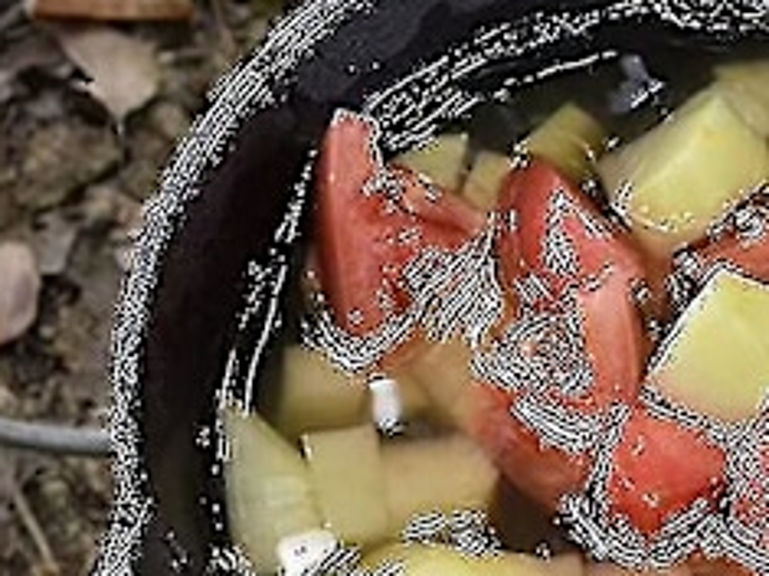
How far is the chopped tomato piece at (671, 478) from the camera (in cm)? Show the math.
Endpoints: (688, 427), (634, 531)
Actual span ~ 2.3 cm
Apparent span = sqrt((688 - 634)**2 + (531 - 427)**2) = 117 px
Focal length ~ 3180 px
Distance from the camera = focal length * actual span / apparent span = 3180 * 2.3 / 117 = 62.5 cm
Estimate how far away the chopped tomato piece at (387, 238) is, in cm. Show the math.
Endpoints: (448, 192), (338, 356)
Actual span ~ 3.9 cm
Apparent span = sqrt((448 - 338)**2 + (356 - 192)**2) = 197 px
Distance from the camera = focal length * actual span / apparent span = 3180 * 3.9 / 197 = 63.0 cm
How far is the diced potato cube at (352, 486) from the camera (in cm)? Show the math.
Endpoints: (339, 429), (356, 544)
Actual span ~ 2.3 cm
Apparent span = sqrt((356 - 339)**2 + (544 - 429)**2) = 116 px
Distance from the camera = focal length * actual span / apparent span = 3180 * 2.3 / 116 = 63.1 cm
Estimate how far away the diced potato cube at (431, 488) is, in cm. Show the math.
Endpoints: (385, 491), (495, 469)
Actual span ~ 2.2 cm
Apparent span = sqrt((495 - 385)**2 + (491 - 469)**2) = 112 px
Distance from the camera = focal length * actual span / apparent span = 3180 * 2.2 / 112 = 62.5 cm
